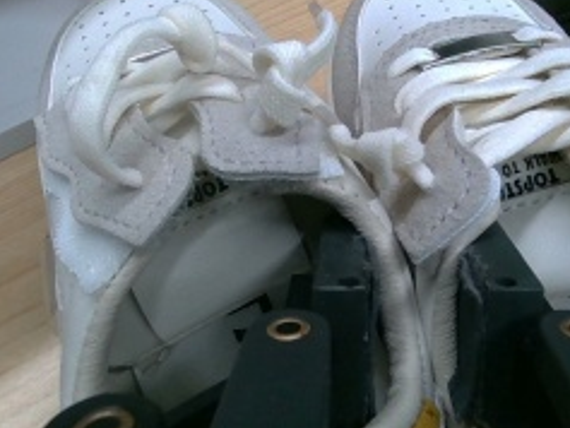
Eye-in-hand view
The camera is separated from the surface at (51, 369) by 177 mm.
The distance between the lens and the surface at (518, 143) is 93 mm.
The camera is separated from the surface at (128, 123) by 98 mm.
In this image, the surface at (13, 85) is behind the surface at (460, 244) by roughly 136 mm.
